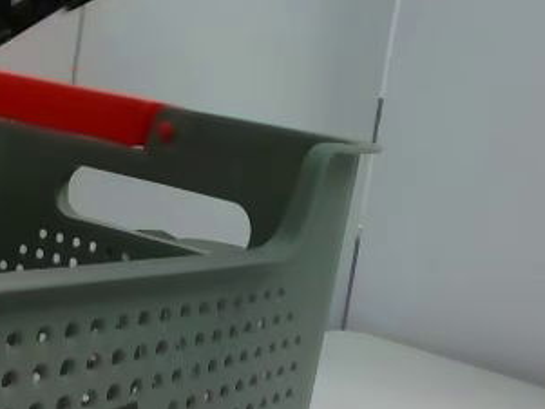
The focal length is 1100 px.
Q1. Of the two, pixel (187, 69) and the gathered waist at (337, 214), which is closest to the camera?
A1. no gathered waist in view

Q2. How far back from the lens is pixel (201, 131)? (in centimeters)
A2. 49.6

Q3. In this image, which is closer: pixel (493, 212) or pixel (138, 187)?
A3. pixel (138, 187)

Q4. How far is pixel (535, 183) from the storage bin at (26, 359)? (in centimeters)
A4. 69.4

